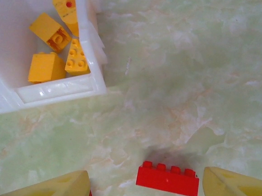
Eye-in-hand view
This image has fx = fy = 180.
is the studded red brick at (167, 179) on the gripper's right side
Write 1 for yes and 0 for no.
1

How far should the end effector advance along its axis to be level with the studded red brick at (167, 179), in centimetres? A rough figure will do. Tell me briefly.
The axial distance from the jaws to the studded red brick at (167, 179) is 7 centimetres.

